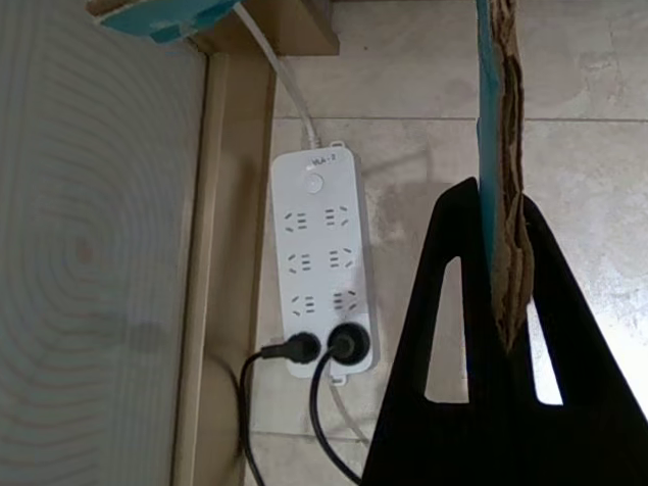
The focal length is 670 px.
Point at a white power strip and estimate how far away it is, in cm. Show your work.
Pixel: (319, 220)
Opposite edges: (312, 149), (333, 377)
Apparent span = √((333 − 312)² + (377 − 149)²) = 229 px
Physical span ≈ 22.3 cm
Depth = focal length × physical span ÷ apparent span = 670 × 22.3 ÷ 229 = 65.2 cm
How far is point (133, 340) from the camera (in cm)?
50.0
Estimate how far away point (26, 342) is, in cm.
39.3
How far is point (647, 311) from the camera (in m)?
0.631
